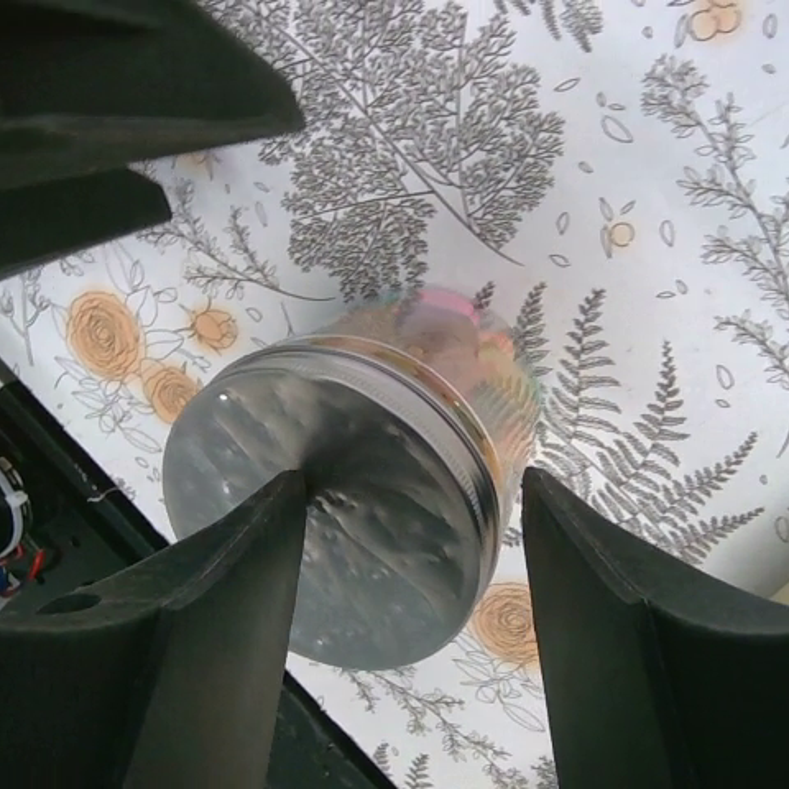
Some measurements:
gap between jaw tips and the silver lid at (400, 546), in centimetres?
1.4 cm

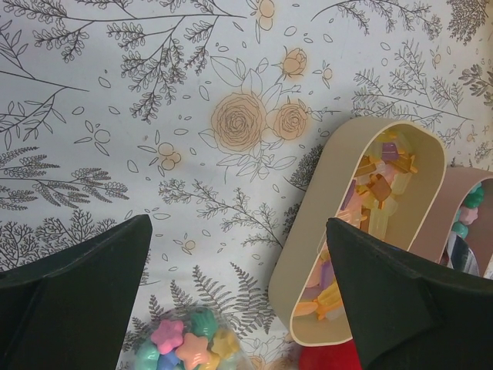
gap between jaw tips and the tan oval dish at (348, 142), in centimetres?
10.7 cm

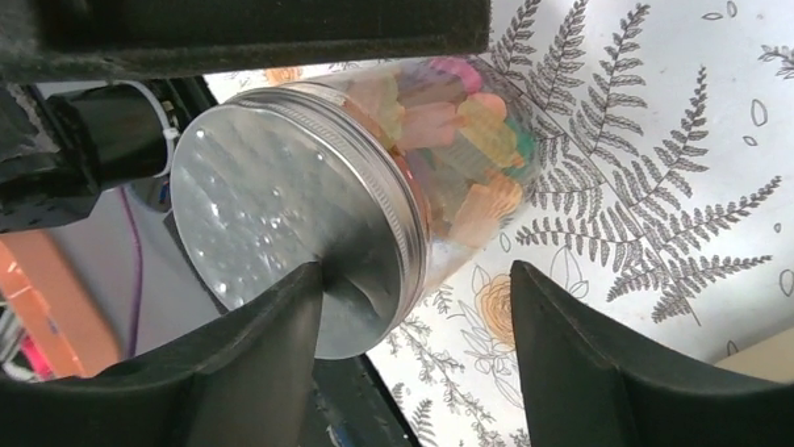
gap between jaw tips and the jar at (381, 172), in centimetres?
3.2 cm

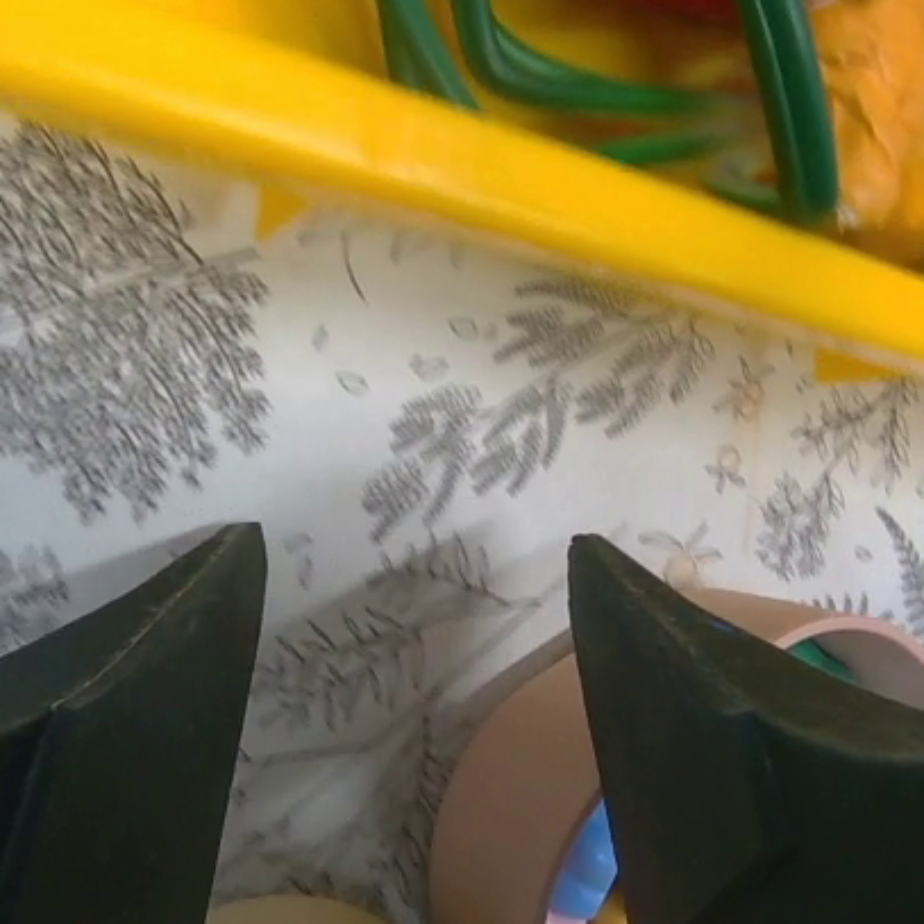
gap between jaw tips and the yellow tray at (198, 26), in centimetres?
8.9 cm

